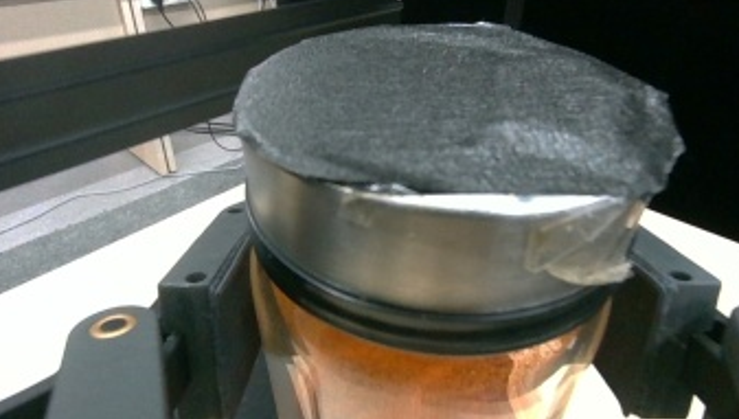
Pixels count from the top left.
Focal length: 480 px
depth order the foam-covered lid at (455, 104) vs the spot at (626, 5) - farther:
The spot at (626, 5)
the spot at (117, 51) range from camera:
0.268 m
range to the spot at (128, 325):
0.068 m
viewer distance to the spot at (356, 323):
0.063 m
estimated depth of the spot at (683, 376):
0.076 m
